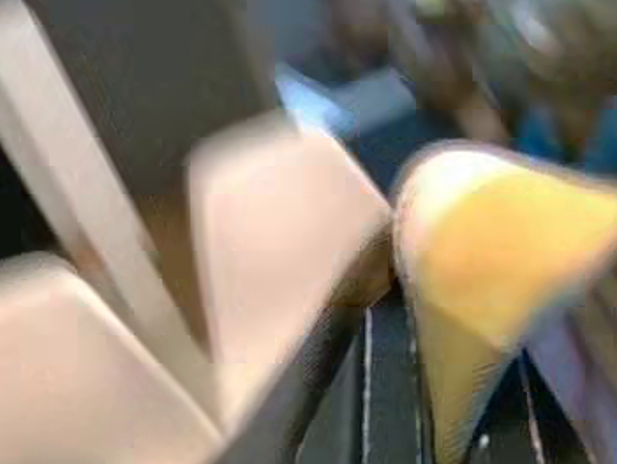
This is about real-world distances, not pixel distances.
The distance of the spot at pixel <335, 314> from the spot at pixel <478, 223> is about 2 cm.
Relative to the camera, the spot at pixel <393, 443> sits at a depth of 7 cm.
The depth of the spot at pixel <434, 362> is 7 cm.
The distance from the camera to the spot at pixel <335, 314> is 9 cm.
